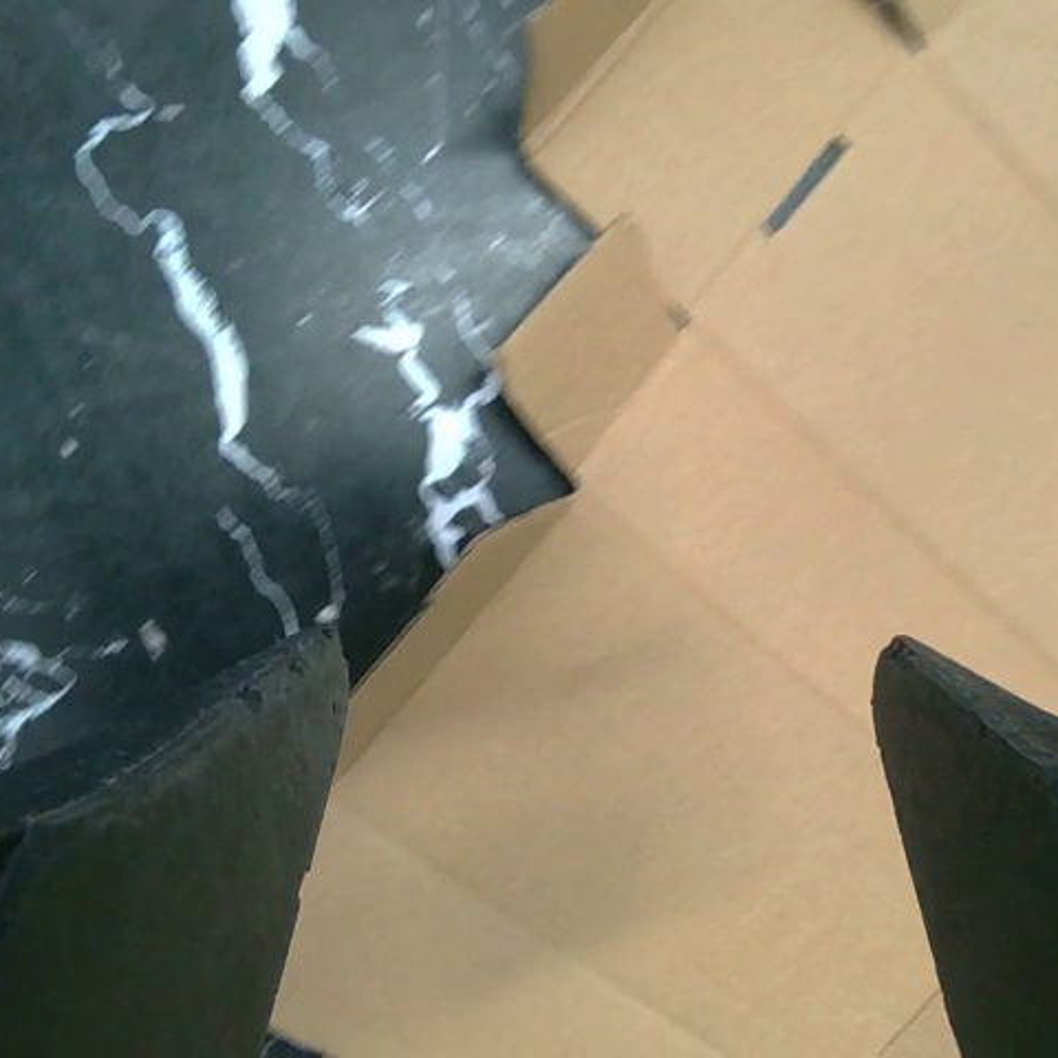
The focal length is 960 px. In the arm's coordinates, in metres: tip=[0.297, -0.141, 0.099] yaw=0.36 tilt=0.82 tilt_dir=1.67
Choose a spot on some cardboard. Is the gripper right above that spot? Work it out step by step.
Cardboard: pixel (953, 397)
Going straight down, the gripper lands at: (520, 583)
Gap right in the image ≈ 0.114 m
Gap up in the image ≈ 0.046 m
Image right, in the arm's axes = (cos(yaw), sin(yaw)) = (cos(0.36), sin(0.36)) = (0.936, 0.352)
Image up, in the arm's axes = (-sin(yaw), cos(yaw)) = (-0.352, 0.936)
Move = gap right · image right + gap up · image up = 0.114 · (0.936, 0.352) + 0.046 · (-0.352, 0.936) = (0.091, 0.083) m
Goal = tip + move = (0.297, -0.141) + (0.091, 0.083) = (0.388, -0.058) m
Length of the move = √(0.091² + 0.083²) = 0.123 m
Lined up (within 0.02 m)? 0.123 ≥ 0.02, so no
